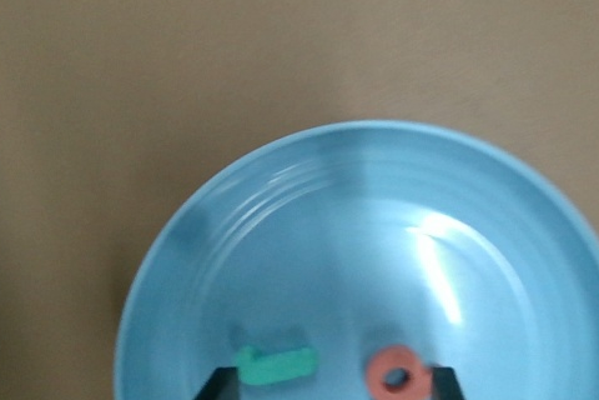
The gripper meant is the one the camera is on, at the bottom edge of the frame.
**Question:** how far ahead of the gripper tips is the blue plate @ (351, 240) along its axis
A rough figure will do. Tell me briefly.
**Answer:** Approx. 0.04 meters.

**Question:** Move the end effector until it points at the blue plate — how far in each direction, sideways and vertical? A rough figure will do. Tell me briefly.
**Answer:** It needs 0.00 meters to the right and 0.04 meters up.

